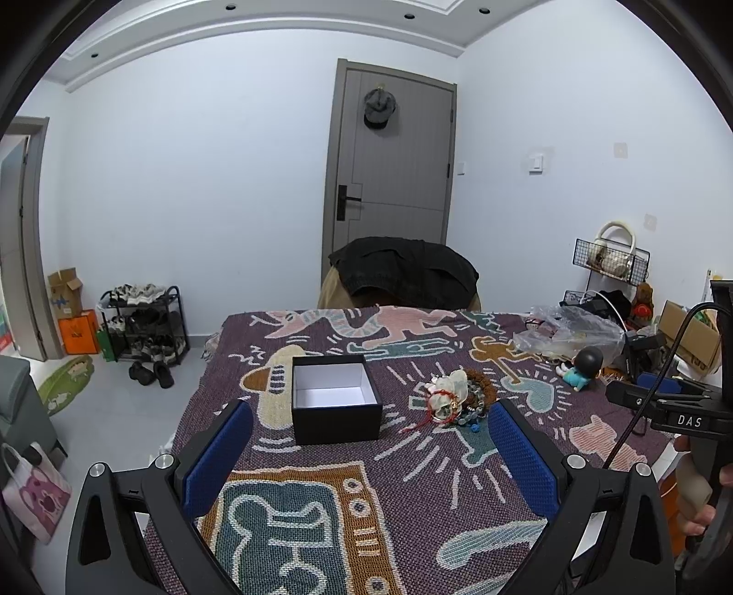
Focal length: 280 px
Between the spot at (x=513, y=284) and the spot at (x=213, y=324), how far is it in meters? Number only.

1.94

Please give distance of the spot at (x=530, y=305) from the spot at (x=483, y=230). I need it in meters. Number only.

0.57

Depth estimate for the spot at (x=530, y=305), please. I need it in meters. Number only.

1.21

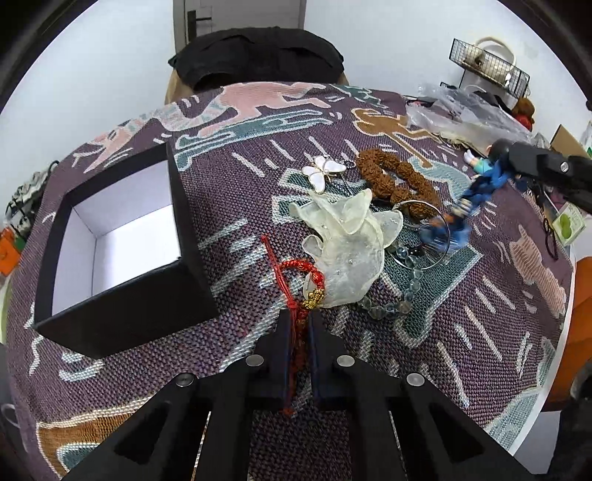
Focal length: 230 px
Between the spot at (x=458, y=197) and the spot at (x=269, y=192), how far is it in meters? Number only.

0.22

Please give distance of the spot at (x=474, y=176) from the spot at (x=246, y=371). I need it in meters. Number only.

0.39

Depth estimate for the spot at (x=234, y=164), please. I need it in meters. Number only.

0.21

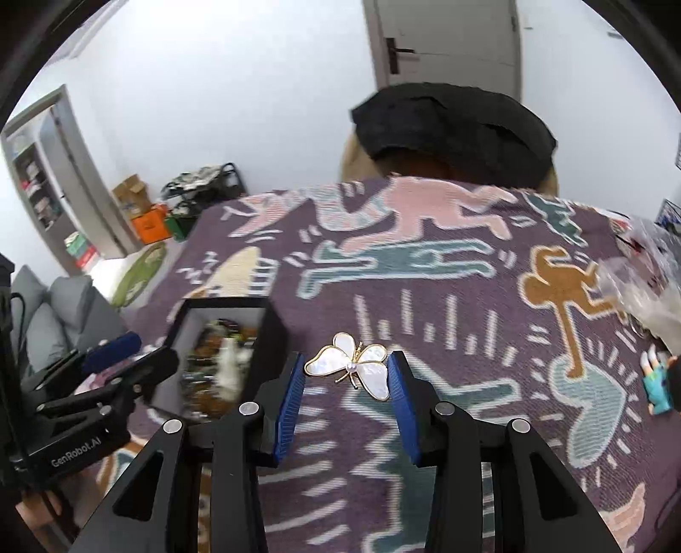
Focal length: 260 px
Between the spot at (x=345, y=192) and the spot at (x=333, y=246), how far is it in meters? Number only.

0.12

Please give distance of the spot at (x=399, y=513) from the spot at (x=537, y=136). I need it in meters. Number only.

0.68

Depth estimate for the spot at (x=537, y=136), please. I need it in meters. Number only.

0.38

